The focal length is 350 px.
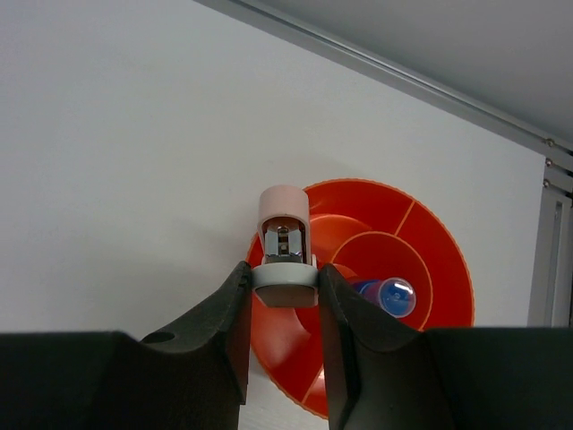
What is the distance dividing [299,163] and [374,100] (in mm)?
116

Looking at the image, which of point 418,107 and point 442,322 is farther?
point 418,107

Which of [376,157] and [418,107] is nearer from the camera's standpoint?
[376,157]

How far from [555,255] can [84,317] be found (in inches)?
18.12

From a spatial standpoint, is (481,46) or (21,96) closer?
(21,96)

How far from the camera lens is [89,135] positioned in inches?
12.07

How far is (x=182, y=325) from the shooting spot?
8.3 cm

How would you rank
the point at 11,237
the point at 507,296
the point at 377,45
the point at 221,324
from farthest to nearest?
the point at 377,45
the point at 507,296
the point at 11,237
the point at 221,324

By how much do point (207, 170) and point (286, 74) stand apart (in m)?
0.136

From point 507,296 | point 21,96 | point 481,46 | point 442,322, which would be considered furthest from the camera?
point 481,46

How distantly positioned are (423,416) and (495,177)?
0.402 meters

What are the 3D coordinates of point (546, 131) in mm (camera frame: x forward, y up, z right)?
(436, 108, 320)

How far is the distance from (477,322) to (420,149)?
0.178 m

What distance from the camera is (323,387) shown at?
0.201 m

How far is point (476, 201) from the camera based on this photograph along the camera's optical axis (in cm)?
36.3

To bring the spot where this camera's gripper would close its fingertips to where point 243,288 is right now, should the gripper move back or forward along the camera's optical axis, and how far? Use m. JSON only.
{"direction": "back", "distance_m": 0.037}

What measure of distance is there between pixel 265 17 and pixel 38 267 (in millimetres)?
342

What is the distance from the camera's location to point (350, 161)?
348 millimetres

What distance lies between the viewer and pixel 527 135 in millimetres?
421

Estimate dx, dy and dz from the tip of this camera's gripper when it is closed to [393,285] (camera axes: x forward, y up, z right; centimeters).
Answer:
(0.3, -0.6, 4.6)

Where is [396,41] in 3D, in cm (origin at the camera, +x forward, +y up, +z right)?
(40.8, 20.5, 12.3)

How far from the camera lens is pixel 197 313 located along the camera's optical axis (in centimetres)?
9.2

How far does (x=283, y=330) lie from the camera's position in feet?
0.728

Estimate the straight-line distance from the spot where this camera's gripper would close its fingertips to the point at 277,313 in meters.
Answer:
0.086

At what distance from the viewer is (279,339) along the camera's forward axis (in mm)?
217

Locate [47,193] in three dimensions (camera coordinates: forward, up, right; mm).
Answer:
(286, 20, -200)

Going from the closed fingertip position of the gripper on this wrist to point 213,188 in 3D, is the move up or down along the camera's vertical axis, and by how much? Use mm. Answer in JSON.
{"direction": "up", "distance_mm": 49}
